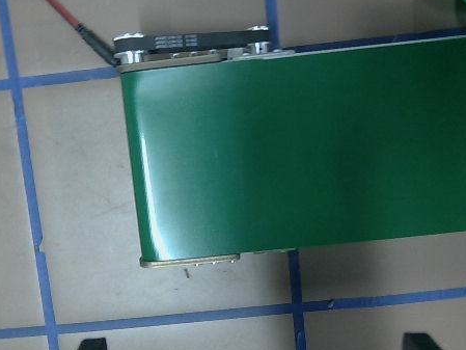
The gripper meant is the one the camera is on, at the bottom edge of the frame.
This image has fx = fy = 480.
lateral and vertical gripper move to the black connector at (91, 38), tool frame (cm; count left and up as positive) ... (12, 15)
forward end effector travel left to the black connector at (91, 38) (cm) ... 29
